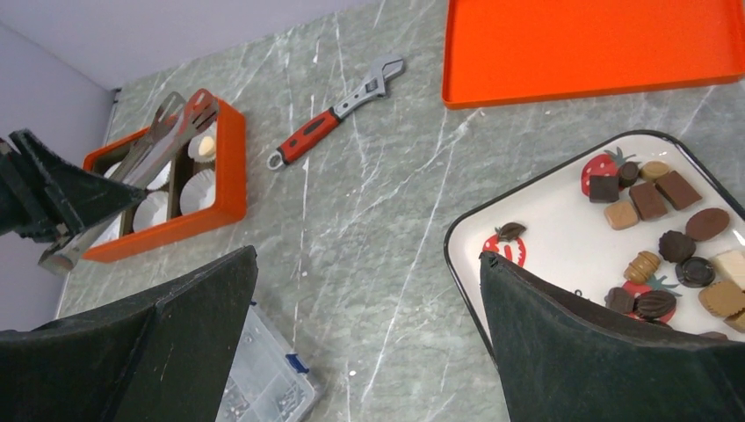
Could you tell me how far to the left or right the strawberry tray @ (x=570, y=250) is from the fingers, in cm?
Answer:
right: 20.6
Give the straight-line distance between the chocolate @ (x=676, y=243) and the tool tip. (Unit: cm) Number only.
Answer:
34.5
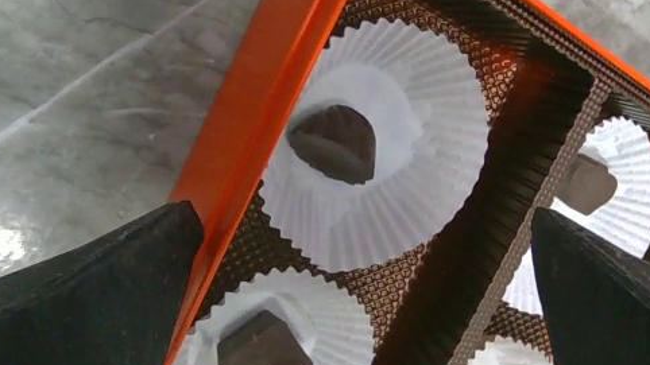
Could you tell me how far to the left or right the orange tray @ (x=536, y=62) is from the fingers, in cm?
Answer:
right: 5.9
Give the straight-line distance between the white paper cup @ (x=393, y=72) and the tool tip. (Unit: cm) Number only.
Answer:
6.7
